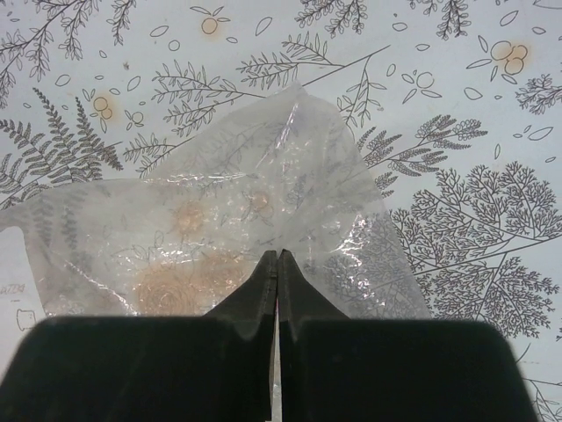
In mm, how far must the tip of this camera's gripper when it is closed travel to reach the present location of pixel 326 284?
48

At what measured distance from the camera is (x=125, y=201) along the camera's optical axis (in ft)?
0.657

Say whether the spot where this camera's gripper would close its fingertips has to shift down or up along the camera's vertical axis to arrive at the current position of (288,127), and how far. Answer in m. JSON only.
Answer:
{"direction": "up", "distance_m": 0.064}

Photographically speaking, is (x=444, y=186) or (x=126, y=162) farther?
(x=126, y=162)

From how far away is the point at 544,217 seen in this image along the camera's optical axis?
6.91 inches

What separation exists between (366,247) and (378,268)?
0.014 m

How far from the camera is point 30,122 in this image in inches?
8.22

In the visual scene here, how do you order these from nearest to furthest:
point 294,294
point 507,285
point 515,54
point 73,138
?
point 294,294 < point 515,54 < point 507,285 < point 73,138

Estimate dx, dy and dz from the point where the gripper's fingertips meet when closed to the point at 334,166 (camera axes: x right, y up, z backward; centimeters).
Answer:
(2.8, 4.4, -2.7)

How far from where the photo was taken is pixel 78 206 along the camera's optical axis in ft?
0.675

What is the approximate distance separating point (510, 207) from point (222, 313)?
16.6cm

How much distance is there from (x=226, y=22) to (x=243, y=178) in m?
0.082

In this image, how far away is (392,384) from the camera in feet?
0.099

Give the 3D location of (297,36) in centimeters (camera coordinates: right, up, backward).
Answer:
(0.8, 9.2, -17.7)

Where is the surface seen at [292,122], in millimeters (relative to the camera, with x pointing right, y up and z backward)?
(6, 47, -178)

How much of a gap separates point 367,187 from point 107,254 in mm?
152

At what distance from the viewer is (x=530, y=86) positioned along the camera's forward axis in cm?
16.6

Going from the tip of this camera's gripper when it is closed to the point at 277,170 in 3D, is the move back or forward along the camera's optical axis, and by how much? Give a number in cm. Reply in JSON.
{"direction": "forward", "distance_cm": 3.2}

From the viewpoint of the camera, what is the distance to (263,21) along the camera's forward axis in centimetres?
17.8

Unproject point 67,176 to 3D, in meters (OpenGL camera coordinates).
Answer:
(-0.133, 0.024, -0.212)

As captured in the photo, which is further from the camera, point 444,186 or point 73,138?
point 73,138

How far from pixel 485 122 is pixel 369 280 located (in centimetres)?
9.9

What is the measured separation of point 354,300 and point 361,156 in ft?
0.254

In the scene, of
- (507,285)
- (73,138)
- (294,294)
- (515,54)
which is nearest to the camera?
(294,294)

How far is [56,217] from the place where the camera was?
8.14 inches

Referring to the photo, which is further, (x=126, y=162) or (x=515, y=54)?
(x=126, y=162)

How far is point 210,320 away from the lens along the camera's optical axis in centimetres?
3.4
